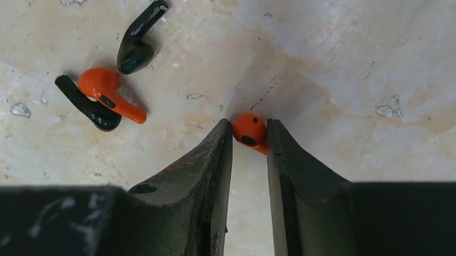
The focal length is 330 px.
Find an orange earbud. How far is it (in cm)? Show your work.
Location: (248, 126)
Endpoints: (246, 145), (259, 118)
Apparent size = √((259 − 246)² + (145 − 118)²) = 30 px
Physical size ≈ 1.3 cm
Distance from the camera = focal length × physical size / apparent size = 330 × 1.3 / 30 = 14.3 cm
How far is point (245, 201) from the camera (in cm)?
17.1
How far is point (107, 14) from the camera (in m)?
0.13
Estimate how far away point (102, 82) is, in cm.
13.5
